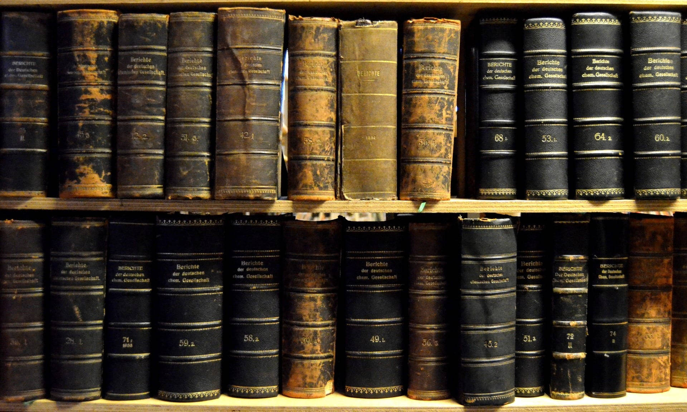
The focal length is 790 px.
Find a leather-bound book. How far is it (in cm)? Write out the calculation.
Position in the image: (248, 102)
Opposite edges: (246, 198), (251, 8)
Size in the image = sqrt((251 - 246)^2 + (198 - 8)^2) = 190 px
True size ≈ 22.5 cm
Distance = focal length * true size / size in the image = 790 * 22.5 / 190 = 93.6 cm
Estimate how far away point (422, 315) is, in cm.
97.7
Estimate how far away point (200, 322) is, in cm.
95.8
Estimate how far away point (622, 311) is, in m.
0.982
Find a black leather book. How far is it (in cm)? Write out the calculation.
Position in the image: (569, 305)
Opposite edges: (567, 399), (571, 213)
Size in the image = sqrt((571 - 567)^2 + (399 - 213)^2) = 186 px
True size ≈ 22.8 cm
Distance = focal length * true size / size in the image = 790 * 22.8 / 186 = 96.8 cm
